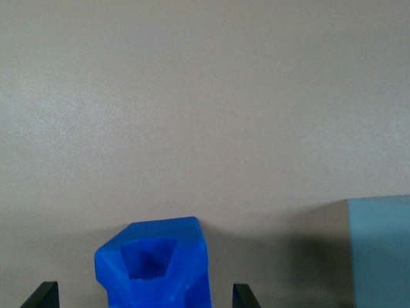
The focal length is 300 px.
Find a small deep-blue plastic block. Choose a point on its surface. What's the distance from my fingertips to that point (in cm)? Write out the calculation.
Where the fingertips would meet: pixel (150, 283), depth ≈ 15.5 cm
Small deep-blue plastic block: pixel (154, 297), depth ≈ 10.9 cm
Ahead = object depth − fingertip depth = 10.9 − 15.5 = -4.6 cm
Right of the fingertips ≈ 0.4 cm
Down from the fingertips ≈ -1.0 cm
Total distance = √(ahead² + right² + down²) = √((-4.6)² + 0.4² + (-1.0)²) = 4.7 cm
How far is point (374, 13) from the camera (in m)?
0.194
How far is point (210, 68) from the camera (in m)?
0.197
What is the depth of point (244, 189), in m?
0.195
